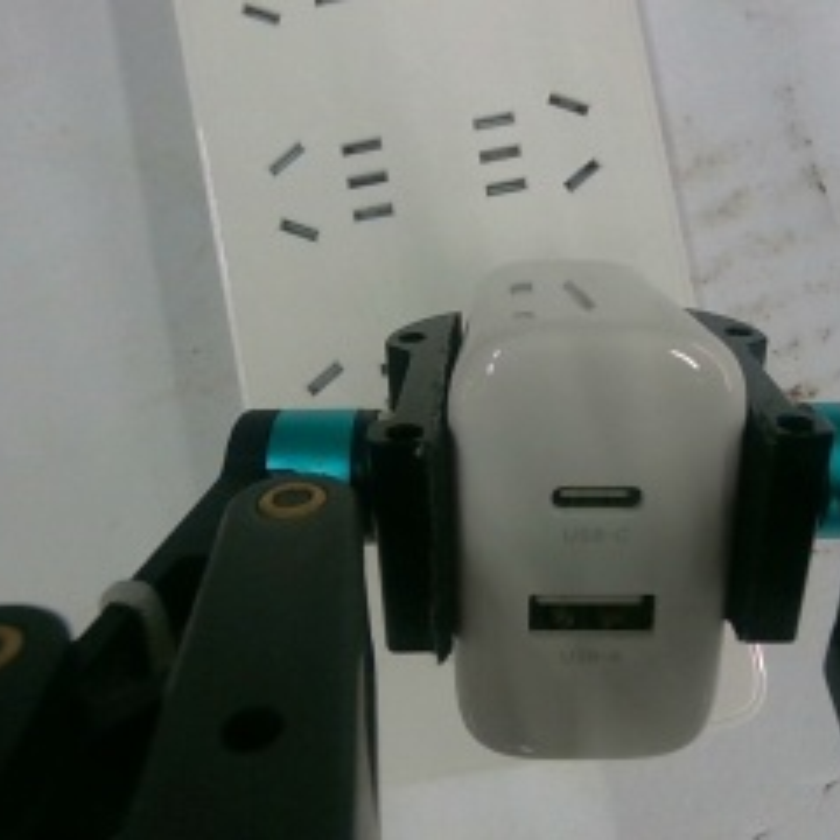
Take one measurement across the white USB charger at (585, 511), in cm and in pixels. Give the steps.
Real size ≈ 3.1 cm
Endpoints: (458, 499), (730, 526)
Size in the image = √((730 - 458)² + (526 - 499)²) = 273 px
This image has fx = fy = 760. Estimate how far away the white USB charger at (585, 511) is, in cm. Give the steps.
Depth = focal length · real size / size in the image = 760 · 3.1 / 273 = 8.6 cm
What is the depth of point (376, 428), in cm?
8.3
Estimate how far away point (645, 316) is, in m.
0.085
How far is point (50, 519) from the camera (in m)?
0.171
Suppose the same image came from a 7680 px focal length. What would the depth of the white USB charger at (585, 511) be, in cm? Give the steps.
Depth = focal length · real size / size in the image = 7680 · 3.1 / 273 = 87.2 cm
